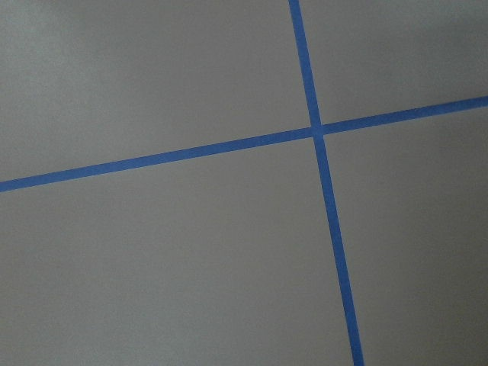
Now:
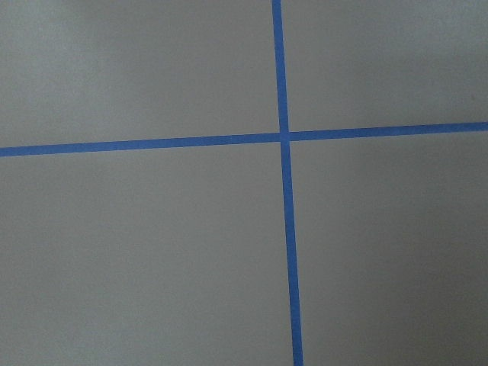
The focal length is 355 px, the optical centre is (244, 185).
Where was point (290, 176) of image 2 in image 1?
[328, 174]
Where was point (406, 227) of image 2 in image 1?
[462, 215]
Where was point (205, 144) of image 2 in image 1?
[230, 149]
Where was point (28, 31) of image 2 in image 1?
[20, 48]
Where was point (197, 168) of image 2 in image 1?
[225, 177]
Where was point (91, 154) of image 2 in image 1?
[108, 175]
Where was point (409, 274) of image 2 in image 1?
[471, 265]
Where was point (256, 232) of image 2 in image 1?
[298, 239]
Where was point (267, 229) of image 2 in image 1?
[310, 235]
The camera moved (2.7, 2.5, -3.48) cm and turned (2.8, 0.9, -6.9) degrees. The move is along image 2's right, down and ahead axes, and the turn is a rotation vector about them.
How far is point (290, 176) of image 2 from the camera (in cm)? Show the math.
In image 1: (328, 174)
Lens distortion: small
Corrected for the turn = (328, 174) rotated by (-2.8, -0.9, 6.9) degrees = (322, 201)
Parallax in x = 322 - 290 = 32 px
Pixels from centre = 322 - 244 = 78 px
Depth = (focal length · move right - pixels from centre · move ahead) / parallax = (355 · 2.7 - 78 · (-3.48)) / 32 = (958.5 - (-271.44)) / 32 = 1229.94 / 32 = 38.4 cm
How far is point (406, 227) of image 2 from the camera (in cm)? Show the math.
In image 1: (462, 215)
Lens distortion: small
Corrected for the turn = (462, 215) rotated by (-2.8, -0.9, 6.9) degrees = (450, 258)
Parallax in x = 450 - 406 = 44 px
Pixels from centre = 450 - 244 = 206 px
Depth = (focal length · move right - pixels from centre · move ahead) / parallax = (355 · 2.7 - 206 · (-3.48)) / 44 = (958.5 - (-716.88)) / 44 = 1675.38 / 44 = 38.1 cm
